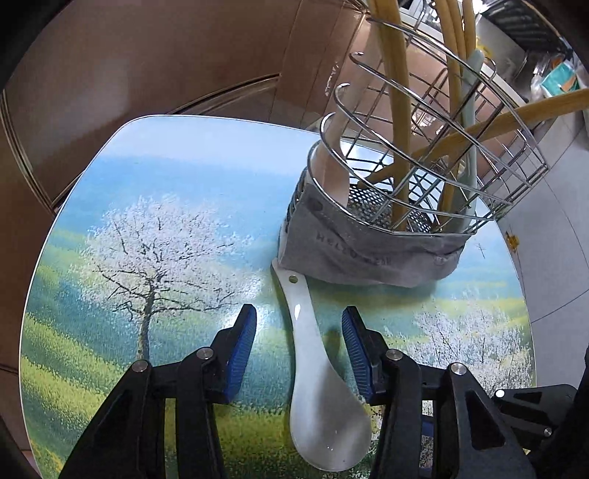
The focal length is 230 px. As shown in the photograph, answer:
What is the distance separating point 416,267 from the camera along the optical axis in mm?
128

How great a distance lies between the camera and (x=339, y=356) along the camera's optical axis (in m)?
0.13

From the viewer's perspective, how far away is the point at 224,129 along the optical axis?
0.686 ft

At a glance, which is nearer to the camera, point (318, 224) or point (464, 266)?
point (318, 224)

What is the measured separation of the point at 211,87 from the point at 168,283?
34.7 cm

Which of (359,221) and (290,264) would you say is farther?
(290,264)

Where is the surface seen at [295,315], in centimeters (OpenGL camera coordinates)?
(-0.2, -3.7, -12.7)

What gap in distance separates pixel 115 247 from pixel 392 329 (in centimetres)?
20.7

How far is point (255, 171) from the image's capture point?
187mm

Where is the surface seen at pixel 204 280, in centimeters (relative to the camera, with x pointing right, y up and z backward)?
(-5.9, -1.8, -13.1)

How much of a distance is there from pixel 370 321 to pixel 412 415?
0.323 feet

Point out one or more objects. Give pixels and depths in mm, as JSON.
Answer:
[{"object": "landscape-printed table", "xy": [147, 240], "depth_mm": 131}, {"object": "utensil holder", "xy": [368, 254], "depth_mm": 119}, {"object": "white ceramic spoon", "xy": [317, 376], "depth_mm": 110}]

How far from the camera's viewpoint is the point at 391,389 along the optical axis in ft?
0.21

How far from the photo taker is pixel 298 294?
0.13 meters

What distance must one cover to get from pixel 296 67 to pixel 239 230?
606 millimetres

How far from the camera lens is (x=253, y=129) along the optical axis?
221 mm

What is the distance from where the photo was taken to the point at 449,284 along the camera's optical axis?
0.610 ft

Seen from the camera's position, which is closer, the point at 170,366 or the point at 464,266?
the point at 170,366
